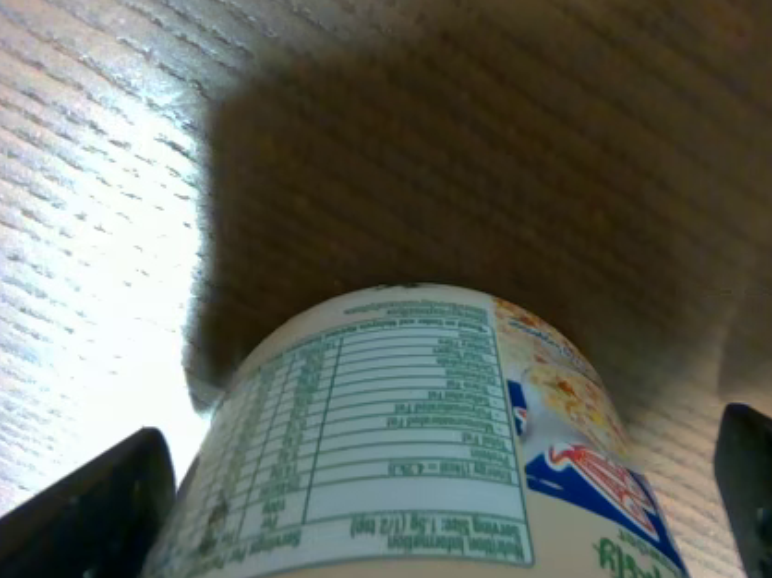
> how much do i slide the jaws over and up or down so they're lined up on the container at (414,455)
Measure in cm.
Roughly 0.1 centimeters to the left and 2.6 centimeters up.
